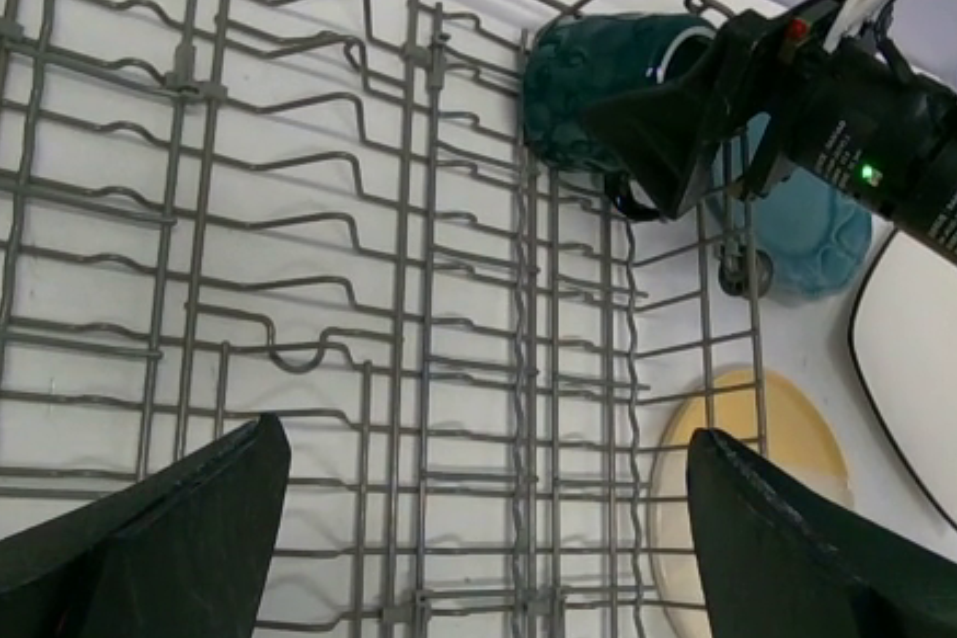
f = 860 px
### Is the dish rack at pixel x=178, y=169 on the gripper's right or left side?
(a) left
(b) right
a

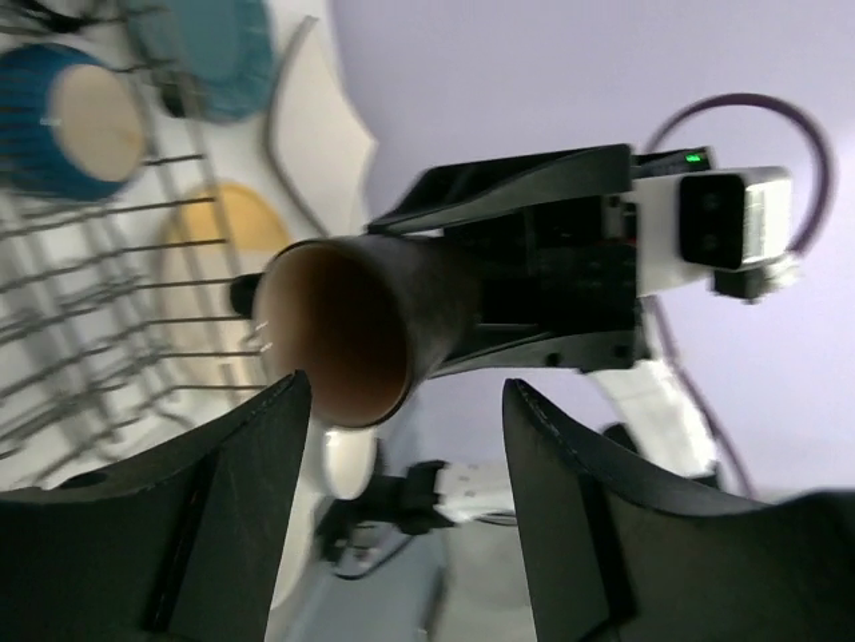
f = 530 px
### Is the blue mug on the gripper's right or left side?
(a) left
(b) right
a

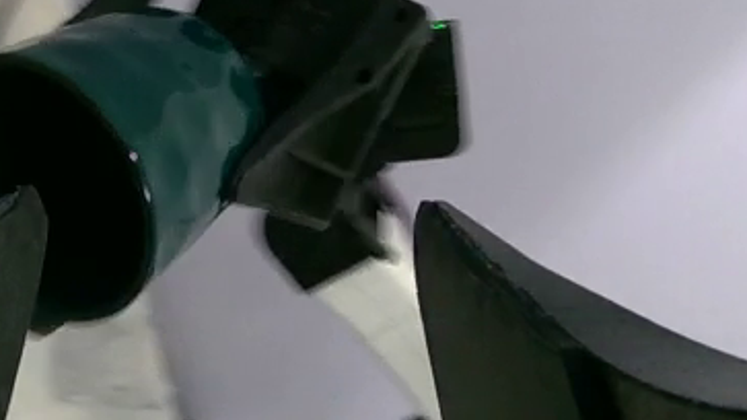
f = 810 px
### Is the dark teal mug on the gripper's right or left side?
(a) right
(b) left
b

